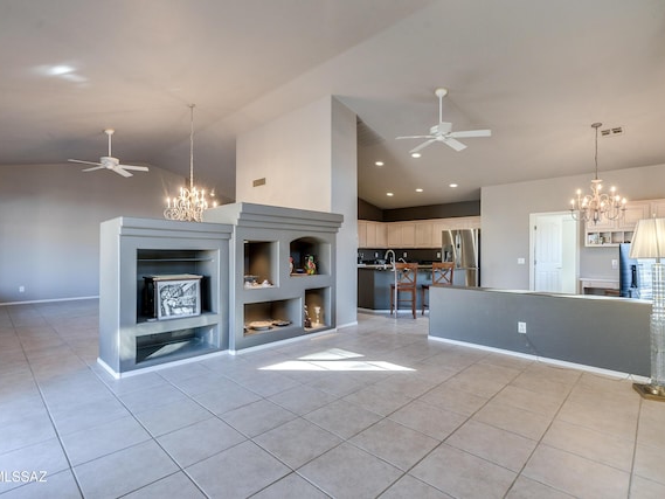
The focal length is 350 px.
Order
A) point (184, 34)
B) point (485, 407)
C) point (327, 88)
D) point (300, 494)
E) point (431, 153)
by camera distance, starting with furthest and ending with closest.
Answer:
1. point (431, 153)
2. point (327, 88)
3. point (184, 34)
4. point (485, 407)
5. point (300, 494)

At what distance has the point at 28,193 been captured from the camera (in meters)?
7.88

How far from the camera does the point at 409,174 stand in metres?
8.25

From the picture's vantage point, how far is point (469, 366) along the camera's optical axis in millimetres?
3752

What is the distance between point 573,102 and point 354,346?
175 inches

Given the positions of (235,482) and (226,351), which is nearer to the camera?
(235,482)

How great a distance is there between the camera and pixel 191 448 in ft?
6.93

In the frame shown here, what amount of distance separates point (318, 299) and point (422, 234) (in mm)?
5712

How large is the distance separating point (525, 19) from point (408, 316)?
4.71 m

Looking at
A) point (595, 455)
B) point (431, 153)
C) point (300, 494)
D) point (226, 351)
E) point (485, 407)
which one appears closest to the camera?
point (300, 494)

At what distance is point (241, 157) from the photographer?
7.22 metres

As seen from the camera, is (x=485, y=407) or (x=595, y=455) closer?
(x=595, y=455)

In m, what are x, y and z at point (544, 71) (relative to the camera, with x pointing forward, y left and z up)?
(4.37, -2.55, 2.15)

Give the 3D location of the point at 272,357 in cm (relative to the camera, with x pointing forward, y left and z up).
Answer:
(404, 69, -124)

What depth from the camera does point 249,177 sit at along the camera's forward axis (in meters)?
7.02

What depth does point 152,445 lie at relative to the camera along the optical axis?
6.98 feet

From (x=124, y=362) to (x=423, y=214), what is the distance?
873cm

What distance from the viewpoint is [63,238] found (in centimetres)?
837

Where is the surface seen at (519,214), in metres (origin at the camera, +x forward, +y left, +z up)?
(8.06, -4.17, 0.78)

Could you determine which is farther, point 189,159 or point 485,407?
point 189,159

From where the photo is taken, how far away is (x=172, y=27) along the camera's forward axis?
337 centimetres

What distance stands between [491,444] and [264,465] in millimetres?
1388

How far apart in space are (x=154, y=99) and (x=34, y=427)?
14.5 ft
